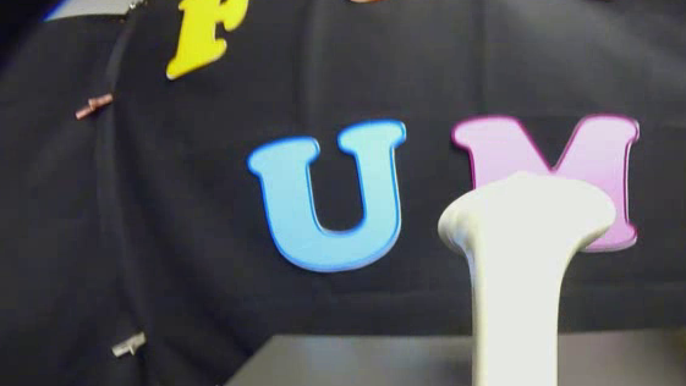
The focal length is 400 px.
Estimate depth: the white garment steamer at x=517, y=362. Tell me briefly.
Approximately 109 millimeters.
How far does pixel x=451, y=181 lie from the point of view of this shot? Tell me briefly.
It's 740 millimeters away.
Could you estimate how far pixel x=663, y=131 is from the camera? Tell me briefly.
It's 616 millimeters away.
